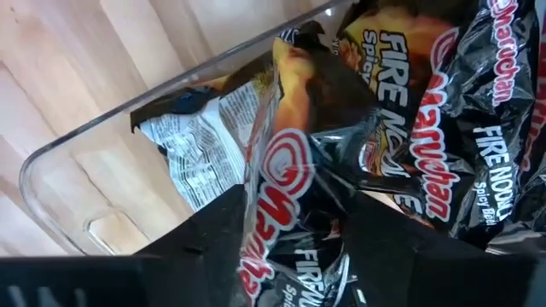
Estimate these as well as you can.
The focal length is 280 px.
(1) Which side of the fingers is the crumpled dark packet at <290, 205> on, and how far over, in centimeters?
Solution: Left 0.4 centimeters
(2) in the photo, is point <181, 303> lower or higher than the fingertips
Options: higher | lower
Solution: lower
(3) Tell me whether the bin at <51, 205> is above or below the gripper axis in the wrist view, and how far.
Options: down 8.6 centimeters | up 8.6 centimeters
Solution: down 8.6 centimeters
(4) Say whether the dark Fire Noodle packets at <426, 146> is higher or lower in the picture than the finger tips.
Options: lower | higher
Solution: higher
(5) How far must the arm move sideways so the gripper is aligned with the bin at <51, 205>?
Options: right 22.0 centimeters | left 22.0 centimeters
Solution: left 22.0 centimeters
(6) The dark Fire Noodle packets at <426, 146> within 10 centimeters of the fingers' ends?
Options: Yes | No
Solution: Yes
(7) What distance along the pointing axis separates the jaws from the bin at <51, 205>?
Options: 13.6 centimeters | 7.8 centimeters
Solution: 13.6 centimeters
